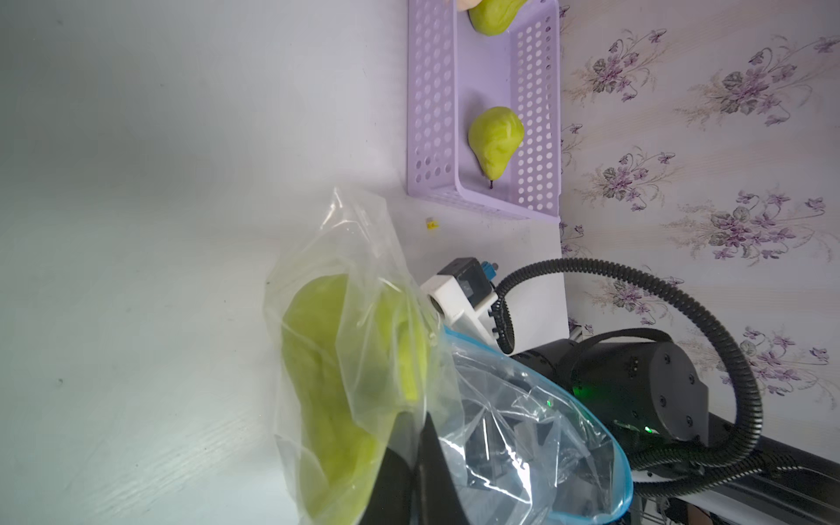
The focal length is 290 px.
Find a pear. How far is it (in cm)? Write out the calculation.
Location: (497, 130)
Edges: (476, 155), (523, 131)
Size in pixels = √((523 − 476)² + (155 − 131)²) = 53 px
Physical size ≈ 6.8 cm
Depth = focal length × physical size / size in pixels = 290 × 6.8 / 53 = 37.2 cm
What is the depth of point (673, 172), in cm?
57.2
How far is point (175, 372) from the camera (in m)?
0.201
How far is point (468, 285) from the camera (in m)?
0.239
